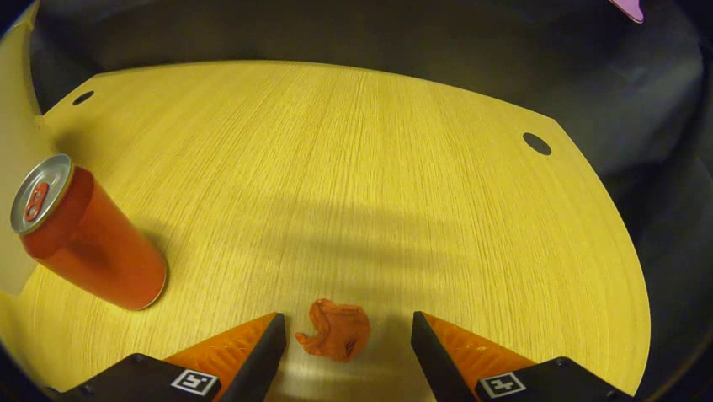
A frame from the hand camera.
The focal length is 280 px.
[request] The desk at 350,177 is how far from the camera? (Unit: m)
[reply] 0.219
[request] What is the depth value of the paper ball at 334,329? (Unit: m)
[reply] 0.132
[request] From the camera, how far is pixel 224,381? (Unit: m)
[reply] 0.068
